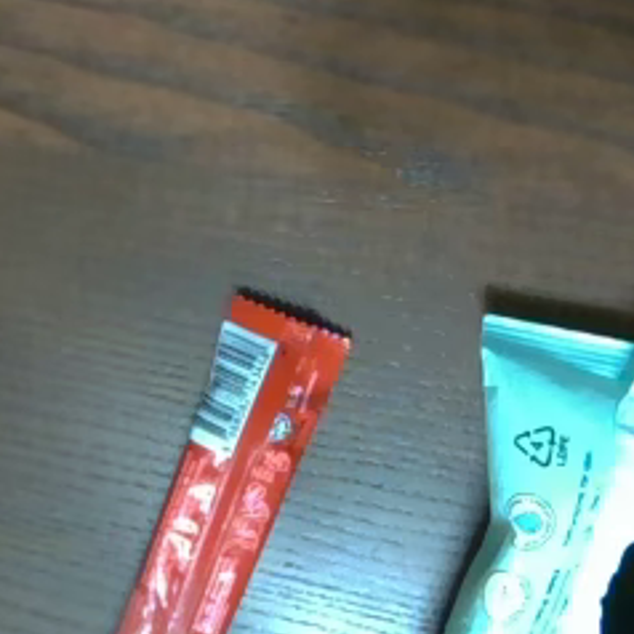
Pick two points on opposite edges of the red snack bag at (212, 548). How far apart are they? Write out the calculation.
Physical span ≈ 2.8 cm
Edge pixels: (158, 527), (254, 565)
Span in pixels = √((254 - 158)² + (565 - 527)²) = 103 px
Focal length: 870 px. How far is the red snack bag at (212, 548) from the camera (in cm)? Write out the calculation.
Distance = focal length · physical span / span in pixels = 870 · 2.8 / 103 = 23.7 cm
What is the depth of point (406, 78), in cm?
22.0
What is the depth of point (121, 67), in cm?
23.4
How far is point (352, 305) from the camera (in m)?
0.23
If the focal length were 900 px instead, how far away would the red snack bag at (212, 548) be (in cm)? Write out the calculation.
Distance = focal length · physical span / span in pixels = 900 · 2.8 / 103 = 24.5 cm
